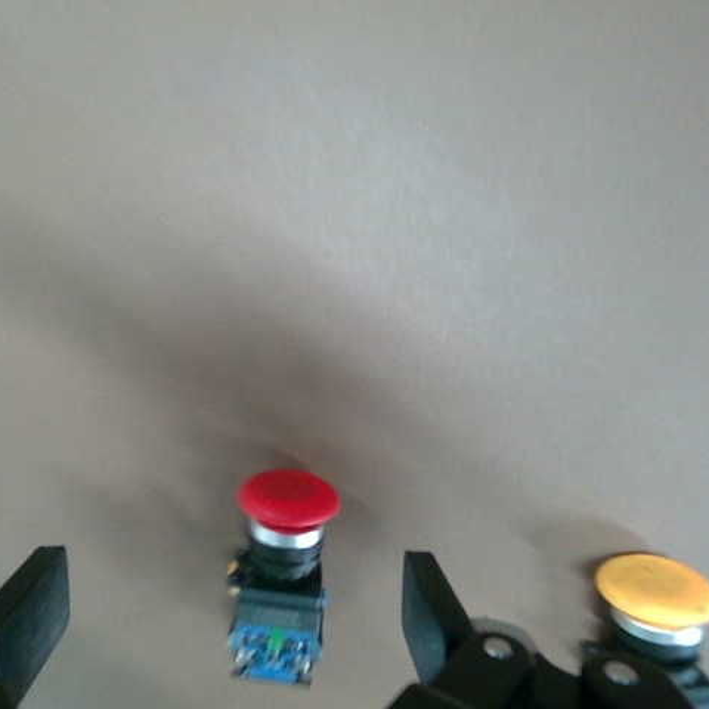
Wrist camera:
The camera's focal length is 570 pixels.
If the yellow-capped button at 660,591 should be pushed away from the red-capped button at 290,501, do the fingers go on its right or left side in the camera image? left
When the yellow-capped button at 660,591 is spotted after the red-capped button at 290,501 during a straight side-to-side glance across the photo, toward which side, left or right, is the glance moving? right
